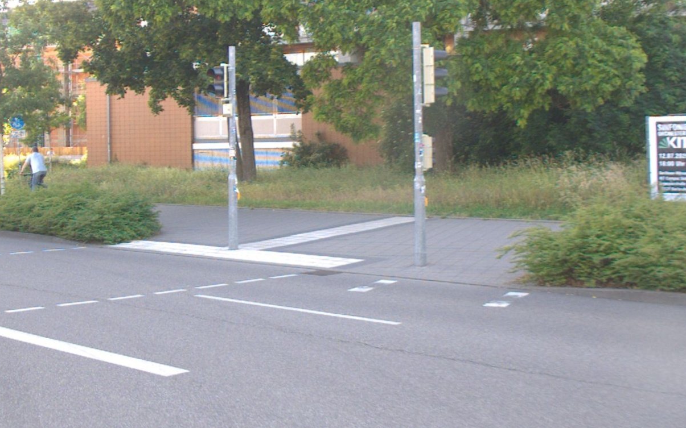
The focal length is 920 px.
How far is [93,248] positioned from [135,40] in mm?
9736

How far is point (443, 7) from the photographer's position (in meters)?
21.5

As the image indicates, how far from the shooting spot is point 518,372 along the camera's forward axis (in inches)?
282

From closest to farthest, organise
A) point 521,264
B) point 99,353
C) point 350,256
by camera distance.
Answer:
point 99,353
point 521,264
point 350,256

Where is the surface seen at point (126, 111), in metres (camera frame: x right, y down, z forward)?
(-10.57, -4.77, 44.08)

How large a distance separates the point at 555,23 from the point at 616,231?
11.6m

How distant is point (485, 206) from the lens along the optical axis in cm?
2081

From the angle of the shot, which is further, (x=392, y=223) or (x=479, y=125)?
(x=479, y=125)

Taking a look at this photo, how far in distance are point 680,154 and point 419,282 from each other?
32.7ft

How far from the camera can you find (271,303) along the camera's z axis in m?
10.5

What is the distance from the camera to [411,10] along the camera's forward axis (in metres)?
21.4

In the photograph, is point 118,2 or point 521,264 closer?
point 521,264

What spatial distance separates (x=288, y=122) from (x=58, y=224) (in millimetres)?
22363

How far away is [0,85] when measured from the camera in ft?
70.9

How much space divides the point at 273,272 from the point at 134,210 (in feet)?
20.8

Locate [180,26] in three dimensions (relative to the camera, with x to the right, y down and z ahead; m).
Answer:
(-4.46, -4.91, 24.85)

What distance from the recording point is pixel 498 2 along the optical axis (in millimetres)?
22133

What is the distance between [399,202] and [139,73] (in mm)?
11179

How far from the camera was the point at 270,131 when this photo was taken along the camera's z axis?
41.0 meters

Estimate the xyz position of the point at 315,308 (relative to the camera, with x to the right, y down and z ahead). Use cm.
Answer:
(-30, 99, 1016)

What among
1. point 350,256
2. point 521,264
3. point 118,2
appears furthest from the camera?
point 118,2

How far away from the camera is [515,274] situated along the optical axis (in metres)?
12.9

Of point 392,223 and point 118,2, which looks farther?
point 118,2
